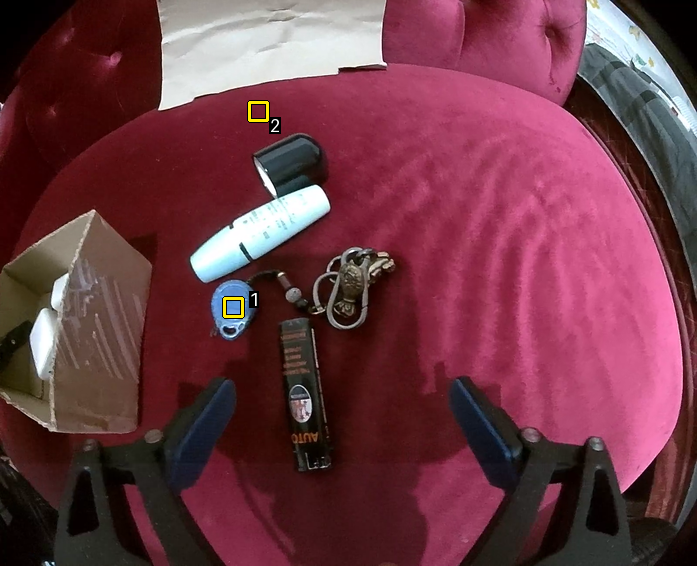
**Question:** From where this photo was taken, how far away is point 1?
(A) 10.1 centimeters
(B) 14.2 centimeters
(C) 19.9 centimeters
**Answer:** (B) 14.2 centimeters

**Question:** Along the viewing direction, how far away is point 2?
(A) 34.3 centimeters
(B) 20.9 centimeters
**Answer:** (B) 20.9 centimeters

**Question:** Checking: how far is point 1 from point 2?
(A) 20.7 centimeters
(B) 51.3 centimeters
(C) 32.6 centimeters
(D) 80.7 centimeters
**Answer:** (A) 20.7 centimeters

